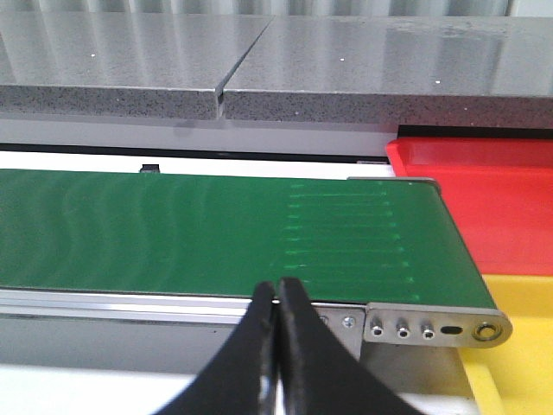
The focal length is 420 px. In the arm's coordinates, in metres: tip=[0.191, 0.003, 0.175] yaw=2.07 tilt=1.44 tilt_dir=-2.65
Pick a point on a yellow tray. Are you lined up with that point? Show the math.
Yellow tray: at (510, 375)
Going straight down, the gripper lands: below the picture
Offset right in the picture ≈ 0.155 m
Offset up in the picture ≈ 0.107 m
Picture right, in the arm's axes = (cos(yaw), sin(yaw)) = (cos(2.07), sin(2.07)) = (-0.479, 0.878)
Picture up, in the arm's axes = (-sin(yaw), cos(yaw)) = (-0.878, -0.479)
Move = offset right · picture right + offset up · picture up = 0.155 · (-0.479, 0.878) + 0.107 · (-0.878, -0.479) = (-0.168, 0.085) m
Target = tip + move = (0.191, 0.003) + (-0.168, 0.085) = (0.023, 0.088) m
Distance to move = √((-0.168)² + 0.085²) = 0.188 m
Lined up (within 0.02 m)? 0.188 ≥ 0.02, so no
